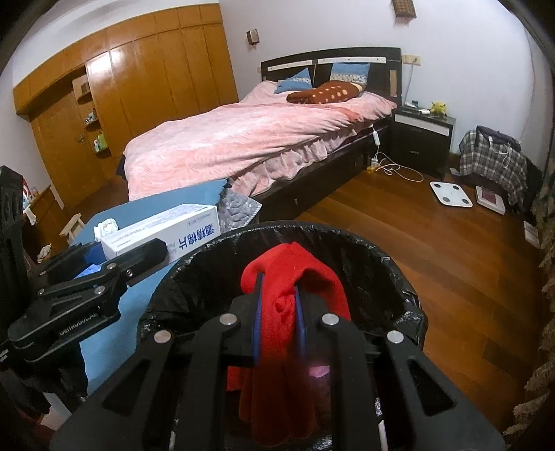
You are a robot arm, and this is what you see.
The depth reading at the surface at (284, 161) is 977mm.
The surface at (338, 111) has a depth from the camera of 1111mm.
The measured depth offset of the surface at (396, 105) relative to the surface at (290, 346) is 1341mm.
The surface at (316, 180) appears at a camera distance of 1151mm.
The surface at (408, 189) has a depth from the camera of 1231mm.
